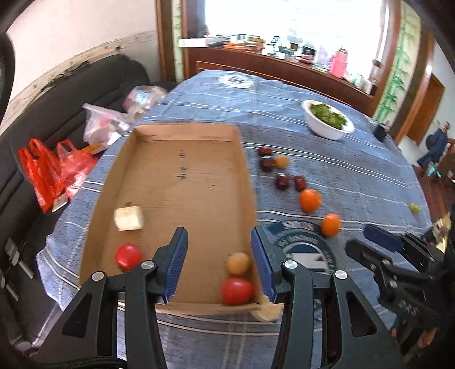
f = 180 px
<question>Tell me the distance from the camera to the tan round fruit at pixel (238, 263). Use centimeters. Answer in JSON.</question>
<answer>{"result_cm": 17.8}</answer>
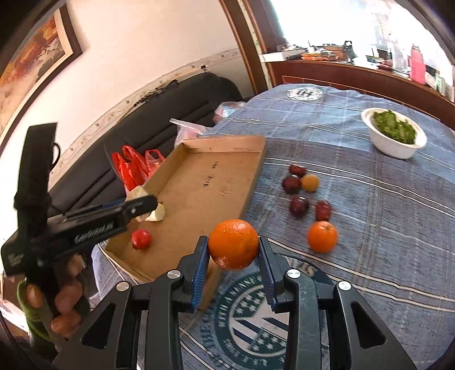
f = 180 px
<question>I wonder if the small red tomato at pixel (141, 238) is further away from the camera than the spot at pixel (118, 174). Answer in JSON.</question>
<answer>{"result": false}</answer>
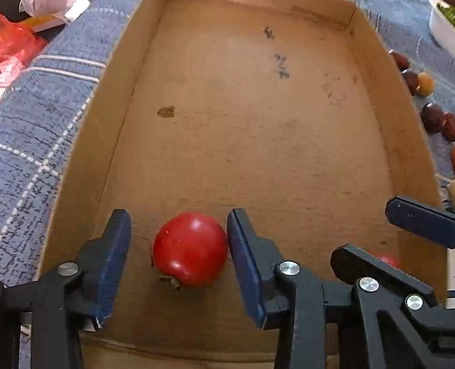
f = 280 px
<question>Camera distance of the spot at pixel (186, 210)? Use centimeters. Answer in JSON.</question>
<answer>{"result_cm": 14.1}</answer>
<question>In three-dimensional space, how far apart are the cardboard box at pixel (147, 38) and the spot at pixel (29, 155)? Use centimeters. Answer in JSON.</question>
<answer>{"result_cm": 12.0}</answer>
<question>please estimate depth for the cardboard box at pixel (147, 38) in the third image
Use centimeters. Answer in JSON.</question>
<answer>{"result_cm": 17.7}</answer>
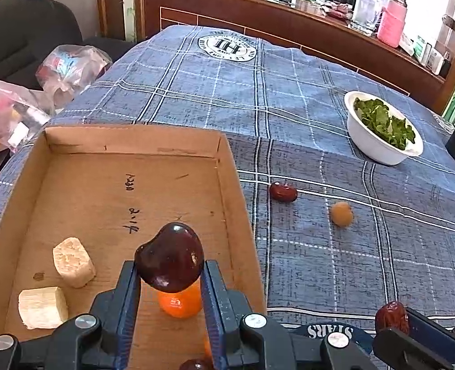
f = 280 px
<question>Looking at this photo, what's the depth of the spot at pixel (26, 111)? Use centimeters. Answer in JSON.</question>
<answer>{"result_cm": 58.7}</answer>
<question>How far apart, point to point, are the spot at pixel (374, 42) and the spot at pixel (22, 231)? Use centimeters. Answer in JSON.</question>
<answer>{"result_cm": 92.8}</answer>
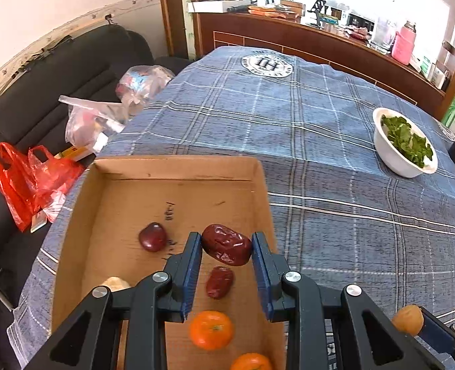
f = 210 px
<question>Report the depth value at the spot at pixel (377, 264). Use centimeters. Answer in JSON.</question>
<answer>{"result_cm": 17.9}</answer>
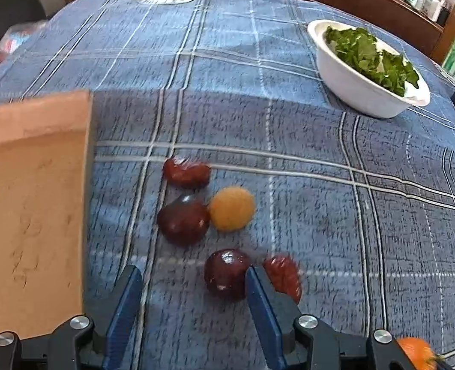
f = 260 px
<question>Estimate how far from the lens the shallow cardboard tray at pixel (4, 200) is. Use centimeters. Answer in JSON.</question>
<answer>{"result_cm": 13.8}</answer>
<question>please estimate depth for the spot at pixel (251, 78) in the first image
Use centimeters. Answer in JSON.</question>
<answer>{"result_cm": 57.5}</answer>
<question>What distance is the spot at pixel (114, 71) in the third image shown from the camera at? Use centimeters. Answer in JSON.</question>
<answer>{"result_cm": 13.3}</answer>
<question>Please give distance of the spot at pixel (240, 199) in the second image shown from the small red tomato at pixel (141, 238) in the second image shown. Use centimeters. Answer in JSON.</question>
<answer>{"result_cm": 16.7}</answer>
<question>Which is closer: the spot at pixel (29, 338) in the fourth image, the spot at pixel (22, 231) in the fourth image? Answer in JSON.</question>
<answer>{"result": "spot at pixel (29, 338) in the fourth image"}</answer>
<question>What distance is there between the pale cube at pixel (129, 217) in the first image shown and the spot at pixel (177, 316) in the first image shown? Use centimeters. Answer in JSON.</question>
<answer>{"result_cm": 13.3}</answer>
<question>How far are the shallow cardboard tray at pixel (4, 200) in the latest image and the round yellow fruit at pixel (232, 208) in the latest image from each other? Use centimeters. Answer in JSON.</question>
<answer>{"result_cm": 16.1}</answer>
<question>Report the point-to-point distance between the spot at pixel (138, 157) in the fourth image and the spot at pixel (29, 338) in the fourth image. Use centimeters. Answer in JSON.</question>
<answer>{"result_cm": 21.4}</answer>
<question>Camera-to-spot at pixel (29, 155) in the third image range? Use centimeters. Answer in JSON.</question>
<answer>{"result_cm": 12.2}</answer>
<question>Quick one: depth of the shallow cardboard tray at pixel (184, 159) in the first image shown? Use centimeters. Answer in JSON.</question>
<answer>{"result_cm": 29.9}</answer>
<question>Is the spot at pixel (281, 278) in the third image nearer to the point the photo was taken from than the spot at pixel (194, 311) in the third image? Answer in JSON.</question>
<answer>{"result": true}</answer>
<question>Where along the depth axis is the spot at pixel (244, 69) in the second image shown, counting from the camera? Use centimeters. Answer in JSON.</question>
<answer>{"result_cm": 129.8}</answer>
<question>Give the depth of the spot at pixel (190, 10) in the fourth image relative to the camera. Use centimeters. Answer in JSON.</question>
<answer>{"result_cm": 86.9}</answer>
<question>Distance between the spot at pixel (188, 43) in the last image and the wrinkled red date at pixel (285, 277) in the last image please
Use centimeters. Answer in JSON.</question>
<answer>{"result_cm": 26.5}</answer>
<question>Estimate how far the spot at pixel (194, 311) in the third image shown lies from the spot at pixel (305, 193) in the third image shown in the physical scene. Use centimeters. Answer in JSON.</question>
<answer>{"result_cm": 8.8}</answer>
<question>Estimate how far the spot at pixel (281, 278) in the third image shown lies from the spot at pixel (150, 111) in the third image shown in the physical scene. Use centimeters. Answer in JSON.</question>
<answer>{"result_cm": 12.6}</answer>
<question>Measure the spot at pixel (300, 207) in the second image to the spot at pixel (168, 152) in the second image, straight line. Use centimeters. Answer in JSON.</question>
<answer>{"result_cm": 101.4}</answer>
